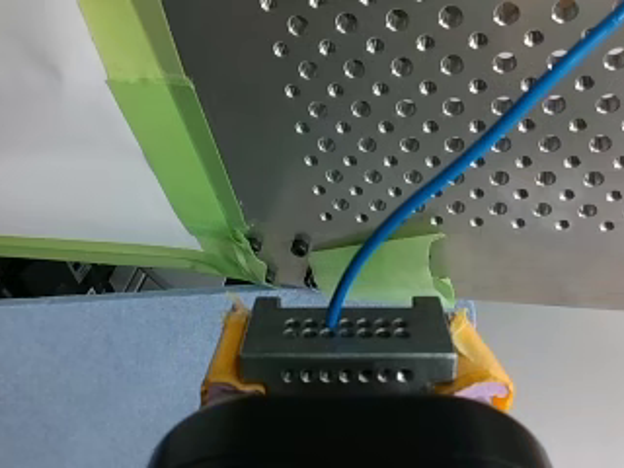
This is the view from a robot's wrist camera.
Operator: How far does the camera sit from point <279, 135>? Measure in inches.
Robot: About 11.3 inches
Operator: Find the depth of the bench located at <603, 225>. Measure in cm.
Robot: About 28.4 centimetres
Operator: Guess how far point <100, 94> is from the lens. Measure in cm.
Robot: About 29.7 centimetres
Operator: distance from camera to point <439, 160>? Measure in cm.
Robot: About 27.5 centimetres
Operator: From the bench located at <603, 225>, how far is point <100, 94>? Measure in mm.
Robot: About 256 millimetres
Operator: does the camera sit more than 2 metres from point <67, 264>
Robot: No
